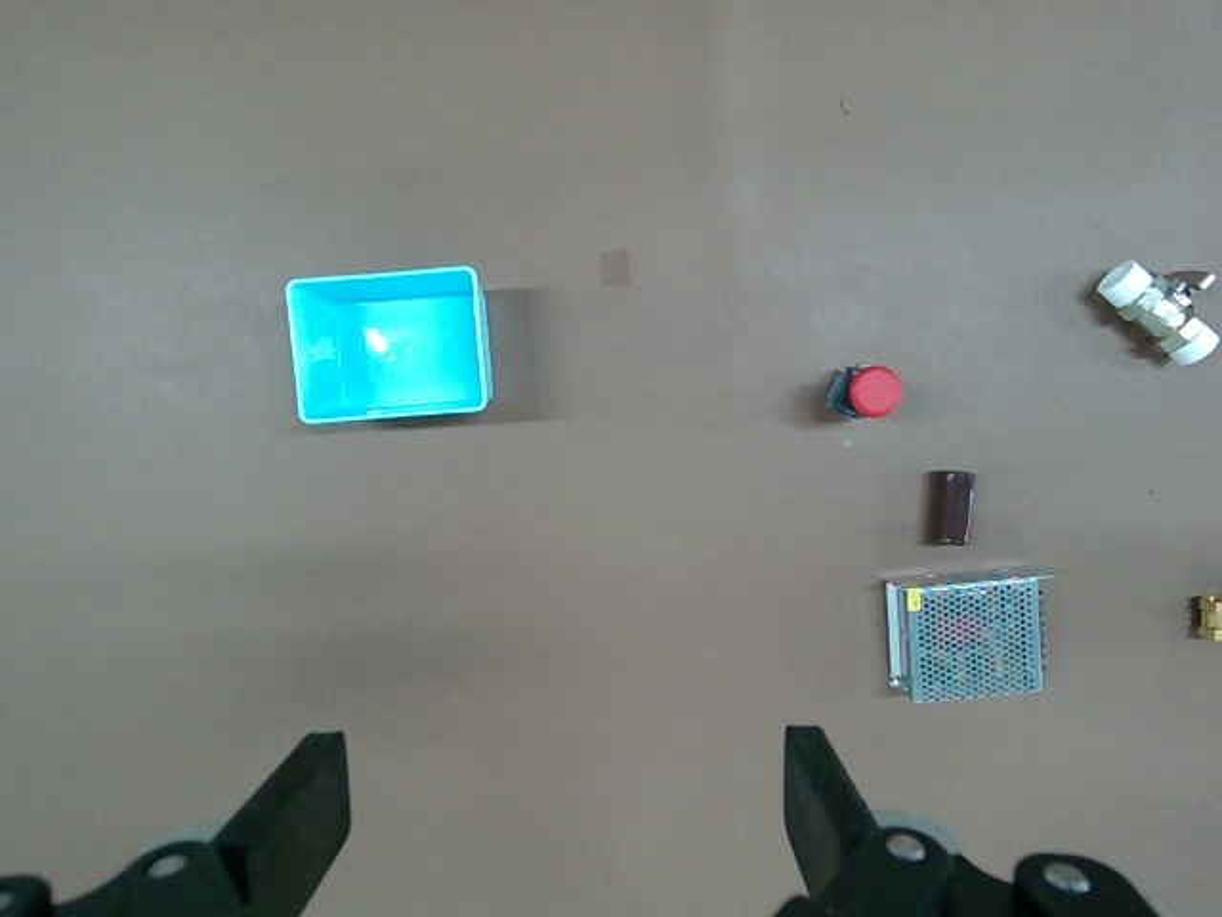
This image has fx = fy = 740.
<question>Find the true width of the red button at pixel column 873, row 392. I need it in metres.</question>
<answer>I'd say 0.038 metres.</answer>
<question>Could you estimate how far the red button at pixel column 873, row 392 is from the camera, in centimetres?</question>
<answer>Somewhere near 54.7 centimetres.</answer>
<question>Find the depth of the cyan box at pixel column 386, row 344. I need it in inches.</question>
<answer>Roughly 24.4 inches from the viewpoint.</answer>
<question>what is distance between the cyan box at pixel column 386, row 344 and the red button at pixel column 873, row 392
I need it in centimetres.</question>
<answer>~39.2 centimetres</answer>
